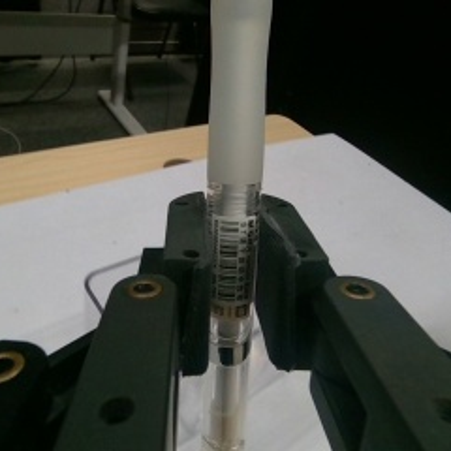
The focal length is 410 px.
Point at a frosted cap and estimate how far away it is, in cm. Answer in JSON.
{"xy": [235, 89], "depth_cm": 8.4}
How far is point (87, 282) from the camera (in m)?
0.179
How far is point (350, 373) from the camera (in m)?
0.064
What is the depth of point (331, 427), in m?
0.073
